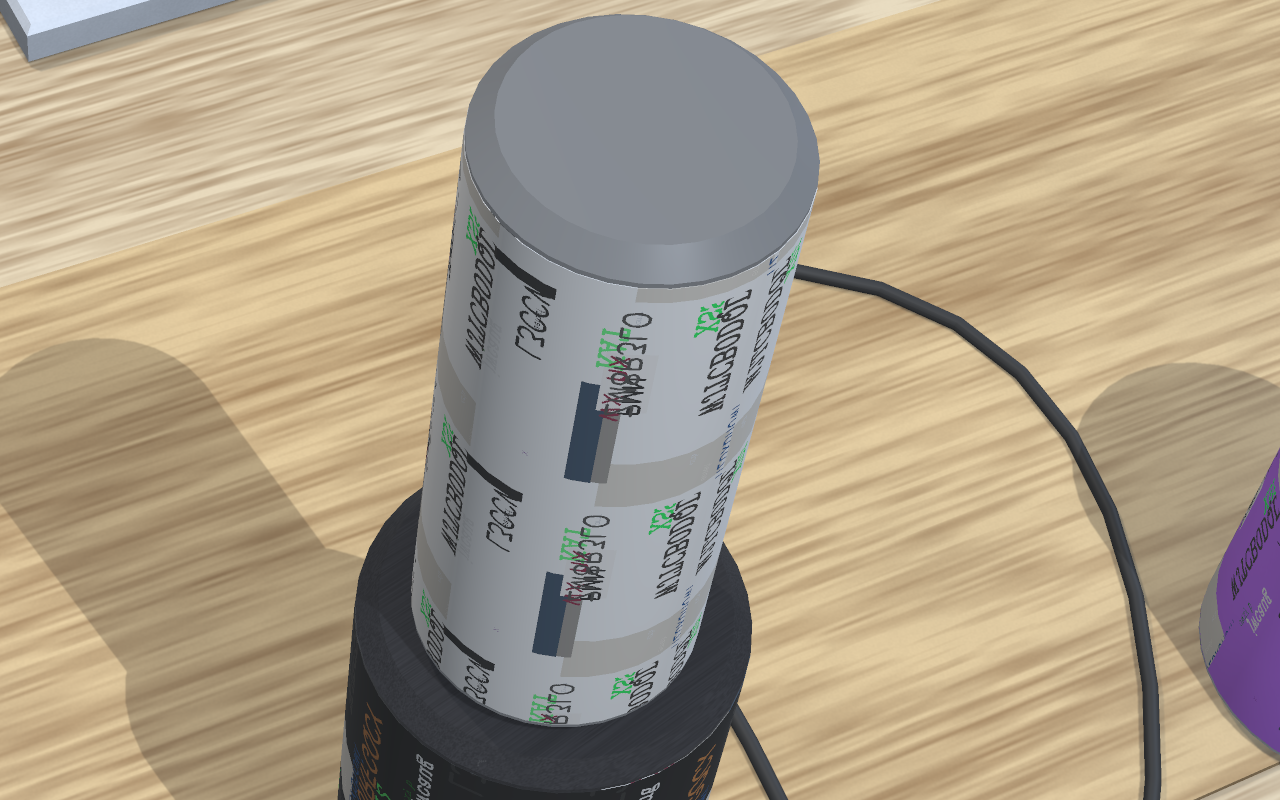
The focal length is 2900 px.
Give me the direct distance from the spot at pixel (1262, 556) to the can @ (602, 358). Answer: About 29.4 centimeters
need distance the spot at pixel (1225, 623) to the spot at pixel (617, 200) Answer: About 32.9 centimeters
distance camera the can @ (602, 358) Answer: About 42.7 centimeters
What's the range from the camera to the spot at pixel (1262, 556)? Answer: About 67.6 centimeters
